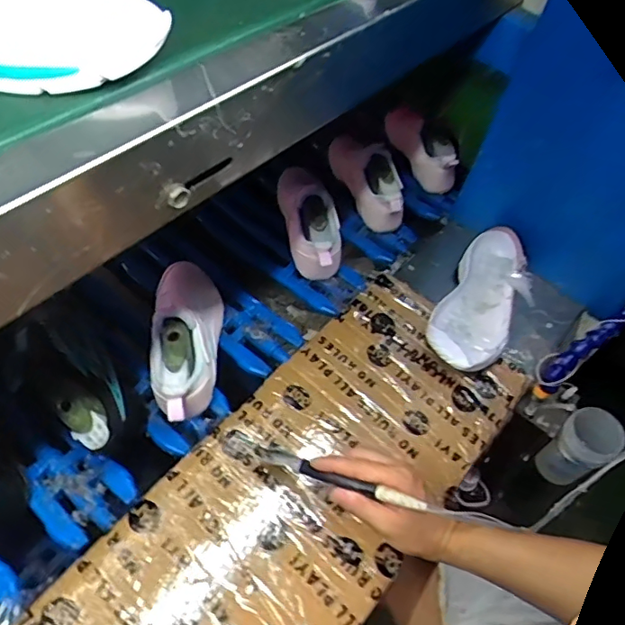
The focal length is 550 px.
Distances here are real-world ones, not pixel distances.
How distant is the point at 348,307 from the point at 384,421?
16.3cm

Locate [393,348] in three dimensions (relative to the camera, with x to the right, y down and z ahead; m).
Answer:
(0.103, 0.047, 0.706)

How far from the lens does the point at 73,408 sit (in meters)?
0.57

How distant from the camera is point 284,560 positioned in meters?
0.55

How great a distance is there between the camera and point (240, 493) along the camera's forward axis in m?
0.58

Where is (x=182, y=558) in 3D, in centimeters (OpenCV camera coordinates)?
(-12.6, 23.9, 53.5)

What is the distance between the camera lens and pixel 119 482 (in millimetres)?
612

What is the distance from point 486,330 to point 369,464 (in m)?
0.28

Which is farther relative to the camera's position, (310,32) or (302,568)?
(302,568)

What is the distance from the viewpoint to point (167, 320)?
61.7 cm

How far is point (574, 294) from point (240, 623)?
2.210ft

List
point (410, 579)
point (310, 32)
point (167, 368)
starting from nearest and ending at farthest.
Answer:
point (310, 32) → point (167, 368) → point (410, 579)

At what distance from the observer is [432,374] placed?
0.70 meters

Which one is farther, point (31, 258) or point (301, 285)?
point (301, 285)

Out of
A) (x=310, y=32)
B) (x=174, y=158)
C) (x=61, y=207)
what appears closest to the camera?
(x=61, y=207)

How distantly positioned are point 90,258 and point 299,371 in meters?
0.36

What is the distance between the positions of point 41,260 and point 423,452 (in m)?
0.47

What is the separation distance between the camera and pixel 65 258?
1.093 feet

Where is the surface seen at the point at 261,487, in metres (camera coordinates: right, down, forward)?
(-0.054, 0.186, 0.586)

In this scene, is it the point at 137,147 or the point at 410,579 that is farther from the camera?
the point at 410,579

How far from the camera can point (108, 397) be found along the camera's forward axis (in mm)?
607

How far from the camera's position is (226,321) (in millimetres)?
742

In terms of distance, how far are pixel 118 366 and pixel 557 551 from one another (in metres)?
0.52
